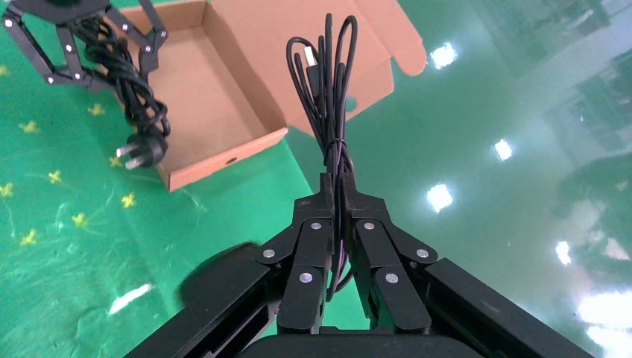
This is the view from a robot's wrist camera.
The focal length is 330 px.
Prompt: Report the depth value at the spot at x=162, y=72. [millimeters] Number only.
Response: 469

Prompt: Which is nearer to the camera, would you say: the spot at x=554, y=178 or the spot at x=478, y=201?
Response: spot at x=478, y=201

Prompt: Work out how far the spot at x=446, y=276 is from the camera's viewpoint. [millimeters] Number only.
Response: 92

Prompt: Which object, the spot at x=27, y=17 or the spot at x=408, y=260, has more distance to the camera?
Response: spot at x=27, y=17

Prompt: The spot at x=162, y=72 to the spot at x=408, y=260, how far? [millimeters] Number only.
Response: 484

